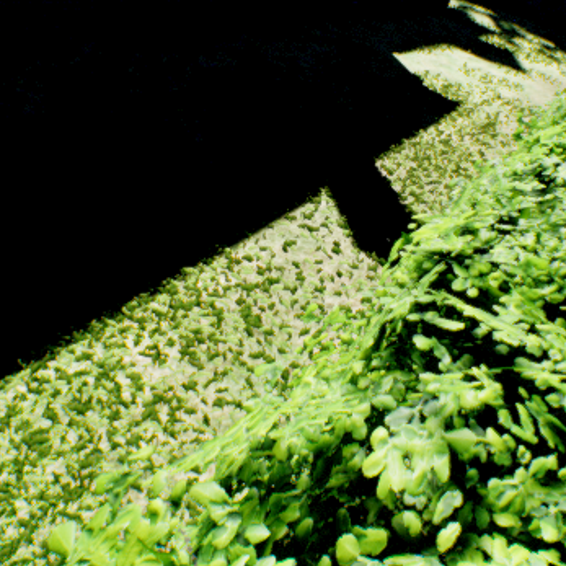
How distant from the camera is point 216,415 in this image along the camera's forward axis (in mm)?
4442

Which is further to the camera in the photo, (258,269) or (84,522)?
(258,269)

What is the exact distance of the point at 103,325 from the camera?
4745 mm

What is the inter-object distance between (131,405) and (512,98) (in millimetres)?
13323

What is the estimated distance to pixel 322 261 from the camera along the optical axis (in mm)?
6104

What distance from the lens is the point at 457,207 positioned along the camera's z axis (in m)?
3.39

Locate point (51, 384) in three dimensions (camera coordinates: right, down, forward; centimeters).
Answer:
(-173, 71, 426)

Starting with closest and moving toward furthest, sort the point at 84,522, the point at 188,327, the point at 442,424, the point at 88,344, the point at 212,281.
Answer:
the point at 442,424
the point at 84,522
the point at 88,344
the point at 188,327
the point at 212,281

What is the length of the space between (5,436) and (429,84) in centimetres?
1186

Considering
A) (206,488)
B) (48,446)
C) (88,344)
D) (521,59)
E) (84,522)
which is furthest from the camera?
(521,59)

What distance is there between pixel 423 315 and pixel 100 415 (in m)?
2.78

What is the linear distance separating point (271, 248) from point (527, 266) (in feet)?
11.9

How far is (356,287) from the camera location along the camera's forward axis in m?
5.96

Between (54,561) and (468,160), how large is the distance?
857 cm

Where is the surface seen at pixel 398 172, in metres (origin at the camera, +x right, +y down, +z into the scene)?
(1.94, -1.88, 8.39)

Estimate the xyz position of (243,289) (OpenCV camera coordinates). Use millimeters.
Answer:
(-389, 21, 5520)

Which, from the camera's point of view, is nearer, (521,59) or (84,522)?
(84,522)

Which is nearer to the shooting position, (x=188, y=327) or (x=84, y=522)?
(x=84, y=522)

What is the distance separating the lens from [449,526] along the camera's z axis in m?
1.65

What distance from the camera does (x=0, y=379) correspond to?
4244 millimetres

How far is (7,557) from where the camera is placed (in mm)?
3419

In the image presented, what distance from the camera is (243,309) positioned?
17.3 feet

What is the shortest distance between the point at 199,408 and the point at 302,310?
1.54 metres
